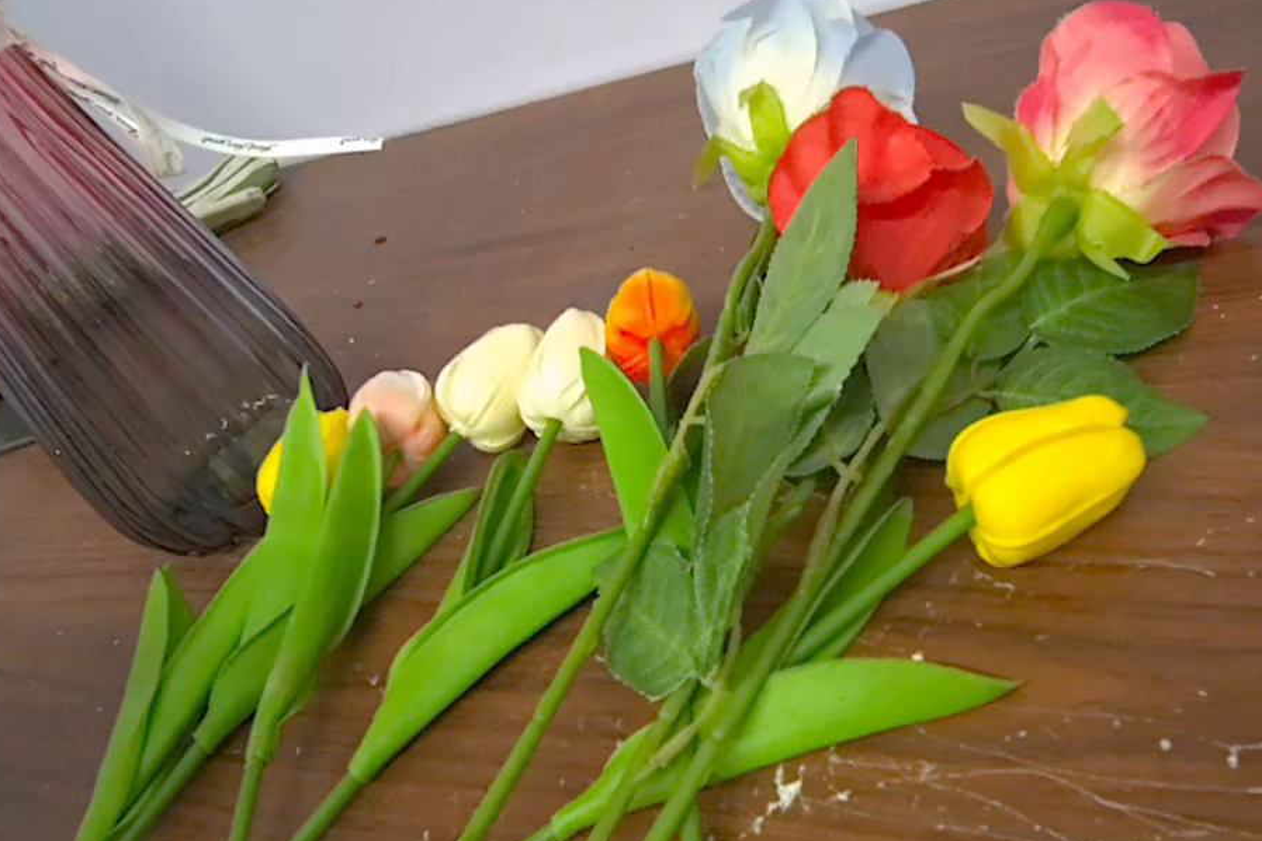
If this scene were split into depth-ordered layers for compositing, would the layer for the yellow tulip at pixel (x=1044, y=465) sit below the layer for the orange tulip at pixel (x=651, y=313)?
No.

Horizontally in the camera view, the space between the orange tulip at pixel (x=651, y=313) and the yellow tulip at pixel (x=1044, y=465) lies on which side of the orange tulip at pixel (x=651, y=313), right or left?
Right.

One statement says the yellow tulip at pixel (x=1044, y=465) is right of the image centre; another says it is left. Which should be rejected, the second or the first?
The second.

Suppose the orange tulip at pixel (x=651, y=313) were placed in the yellow tulip at pixel (x=1044, y=465)'s spot. Would it appear smaller in the camera image than it does now?
No.

